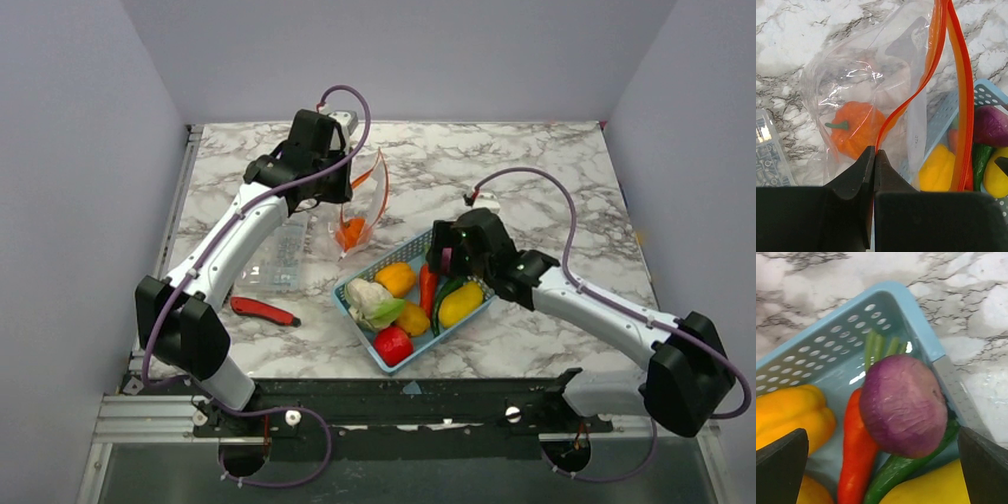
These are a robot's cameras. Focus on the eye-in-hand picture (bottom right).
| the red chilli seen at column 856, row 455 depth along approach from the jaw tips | 3 cm |
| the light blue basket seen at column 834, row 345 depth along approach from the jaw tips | 9 cm |
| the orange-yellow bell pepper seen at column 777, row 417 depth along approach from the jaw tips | 5 cm |
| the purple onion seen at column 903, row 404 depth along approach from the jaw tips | 2 cm |
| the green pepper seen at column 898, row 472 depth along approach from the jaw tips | 2 cm |
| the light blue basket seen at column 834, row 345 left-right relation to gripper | left |
